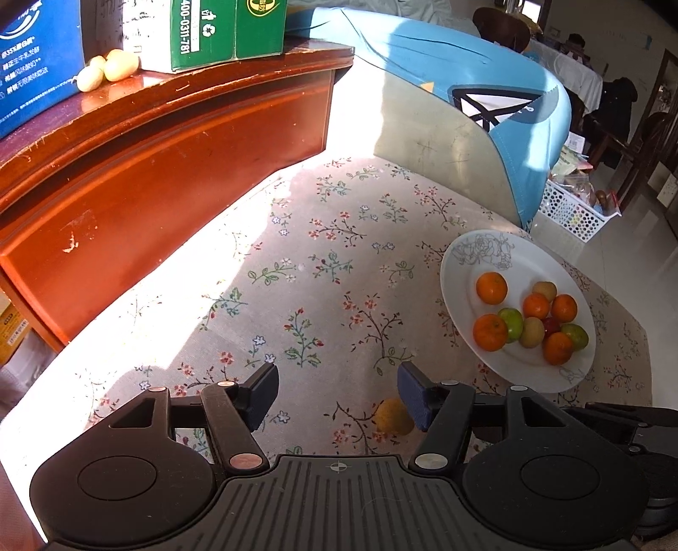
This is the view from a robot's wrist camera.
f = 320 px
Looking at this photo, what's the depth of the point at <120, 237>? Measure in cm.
23.0 centimeters
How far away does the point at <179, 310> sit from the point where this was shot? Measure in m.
0.253 meters
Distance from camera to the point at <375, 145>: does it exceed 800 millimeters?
no
